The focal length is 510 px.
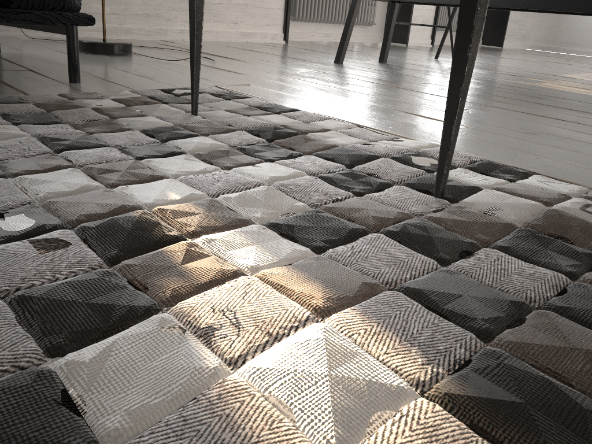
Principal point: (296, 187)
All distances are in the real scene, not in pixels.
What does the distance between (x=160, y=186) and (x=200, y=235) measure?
7.1 inches

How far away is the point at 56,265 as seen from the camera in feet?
1.68

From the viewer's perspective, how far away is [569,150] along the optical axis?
1.32 meters

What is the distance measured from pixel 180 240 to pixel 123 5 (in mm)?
3152

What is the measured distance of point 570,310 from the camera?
20.0 inches

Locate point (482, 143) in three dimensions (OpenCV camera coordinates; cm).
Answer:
(47, -11, 129)

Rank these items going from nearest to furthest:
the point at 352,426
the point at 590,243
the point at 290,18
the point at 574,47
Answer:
the point at 352,426, the point at 590,243, the point at 290,18, the point at 574,47

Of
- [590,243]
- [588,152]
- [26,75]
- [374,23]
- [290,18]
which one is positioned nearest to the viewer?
[590,243]

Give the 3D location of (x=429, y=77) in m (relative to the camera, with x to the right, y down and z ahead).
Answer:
(0.71, -0.58, 2.72)

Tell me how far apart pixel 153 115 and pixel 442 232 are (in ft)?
2.66

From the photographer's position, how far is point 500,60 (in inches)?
180

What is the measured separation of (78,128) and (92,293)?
2.27 ft

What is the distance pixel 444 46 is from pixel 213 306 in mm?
6297

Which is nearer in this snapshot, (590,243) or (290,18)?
(590,243)

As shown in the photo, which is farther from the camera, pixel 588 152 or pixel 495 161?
pixel 588 152

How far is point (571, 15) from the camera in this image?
720cm

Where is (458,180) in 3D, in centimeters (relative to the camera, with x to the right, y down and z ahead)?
(29, -1, 90)

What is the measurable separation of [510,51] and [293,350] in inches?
265

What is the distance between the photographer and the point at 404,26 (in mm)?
5505

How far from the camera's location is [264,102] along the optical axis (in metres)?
1.49

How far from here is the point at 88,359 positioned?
395mm

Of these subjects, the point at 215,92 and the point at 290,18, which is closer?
the point at 215,92

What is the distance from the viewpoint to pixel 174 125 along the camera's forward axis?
114 centimetres
